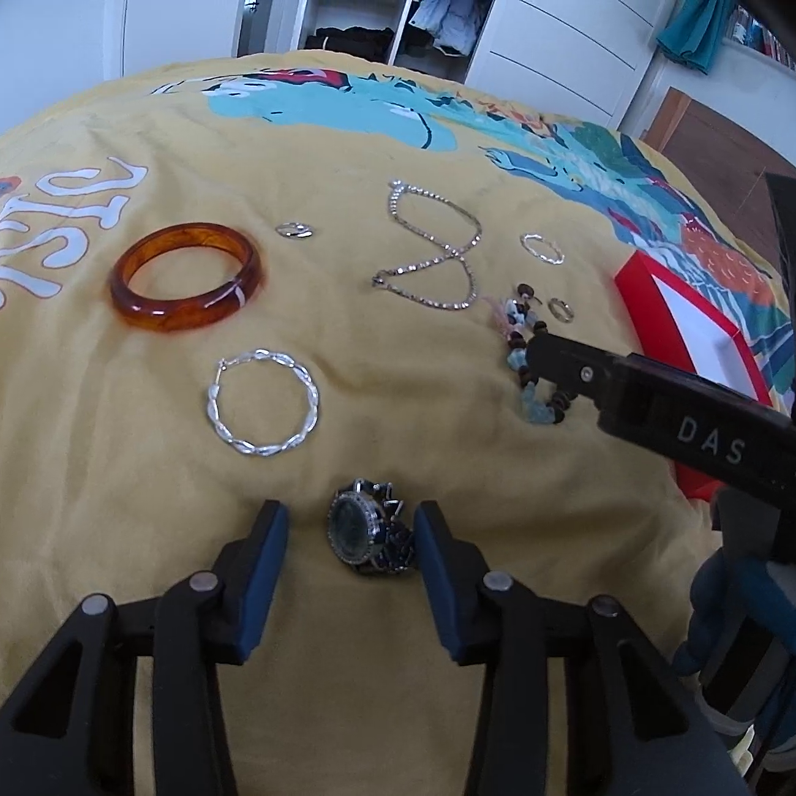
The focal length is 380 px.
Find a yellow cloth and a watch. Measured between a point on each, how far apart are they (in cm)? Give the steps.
Yellow cloth: at (76, 468), depth ≈ 9.7 cm
Watch: at (368, 537), depth ≈ 10.1 cm
Offset in the image plane ≈ 9.6 cm
Depth offset = 10.1 - 9.7 = 0.4 cm
Straight-line distance = √(offset in the image plane² + depth offset²) = √(9.6² + 0.4²) = 9.6 cm
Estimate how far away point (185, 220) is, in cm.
17.8
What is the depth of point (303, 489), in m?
0.114
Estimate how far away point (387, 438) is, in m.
0.131
